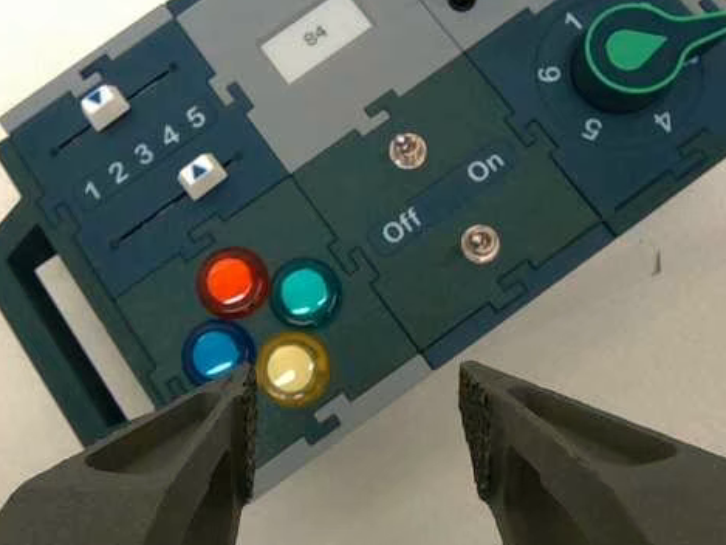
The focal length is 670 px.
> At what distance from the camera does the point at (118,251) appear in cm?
30.6 cm
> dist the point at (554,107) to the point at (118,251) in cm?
21.4 cm
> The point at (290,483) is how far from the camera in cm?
37.2 cm
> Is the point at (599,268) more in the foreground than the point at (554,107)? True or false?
False
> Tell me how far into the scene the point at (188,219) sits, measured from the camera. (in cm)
30.8 cm
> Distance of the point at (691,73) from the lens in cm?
31.9 cm
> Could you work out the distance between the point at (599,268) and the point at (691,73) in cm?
11.7 cm
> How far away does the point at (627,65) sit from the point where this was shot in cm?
29.8 cm
